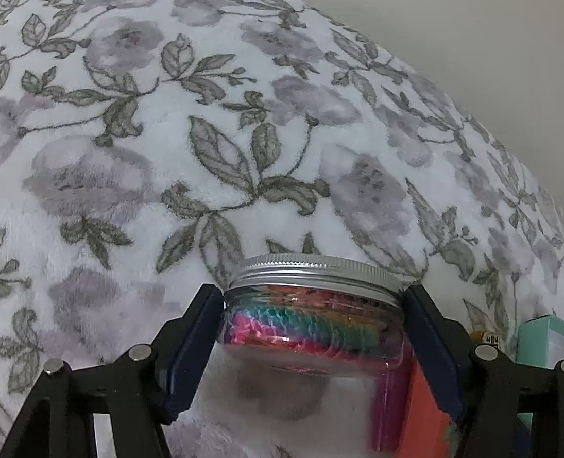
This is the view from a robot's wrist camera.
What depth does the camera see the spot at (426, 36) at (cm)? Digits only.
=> 28.8
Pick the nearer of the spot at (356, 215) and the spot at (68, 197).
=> spot at (68, 197)
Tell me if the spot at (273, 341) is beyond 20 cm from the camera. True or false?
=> False
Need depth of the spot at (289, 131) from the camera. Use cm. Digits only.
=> 20.0
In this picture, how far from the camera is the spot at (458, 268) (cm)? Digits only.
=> 20.1
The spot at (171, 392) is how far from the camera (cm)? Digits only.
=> 6.7
